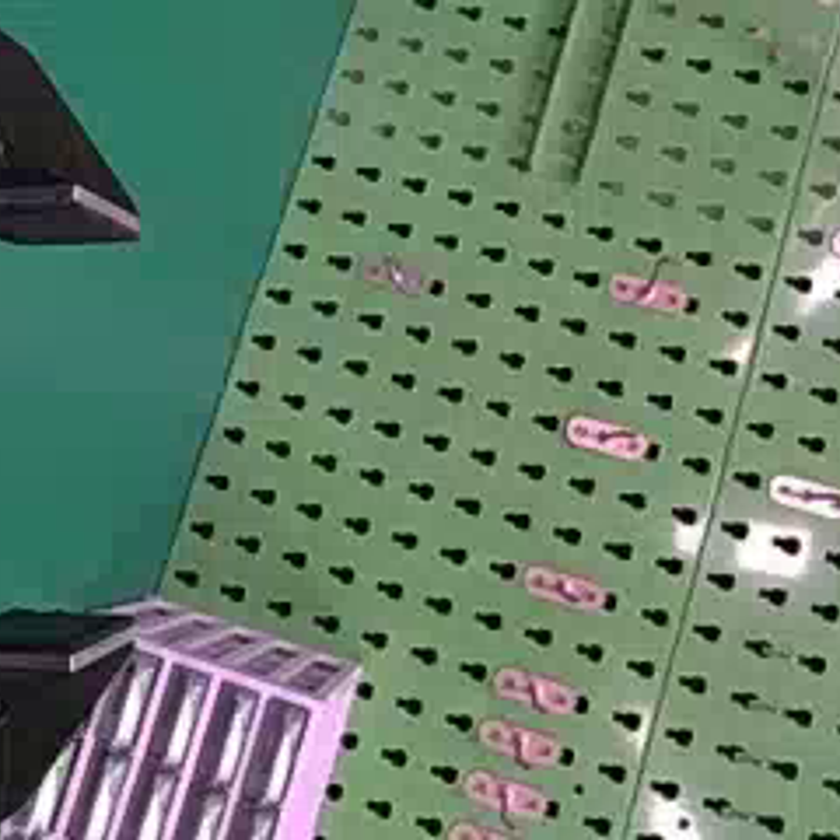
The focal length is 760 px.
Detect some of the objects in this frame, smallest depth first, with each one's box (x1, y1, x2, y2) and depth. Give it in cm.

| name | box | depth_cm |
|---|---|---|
| pink pegboard hook | [462, 770, 550, 826] | 70.6 |
| pink pegboard hook | [480, 721, 564, 770] | 70.9 |
| pink pegboard hook | [494, 668, 581, 714] | 71.5 |
| pink pegboard hook | [525, 567, 612, 612] | 72.4 |
| pink pegboard hook | [567, 416, 654, 462] | 73.4 |
| pink pegboard hook | [609, 259, 693, 312] | 74.8 |
| pink pegboard hook | [364, 256, 430, 294] | 77.2 |

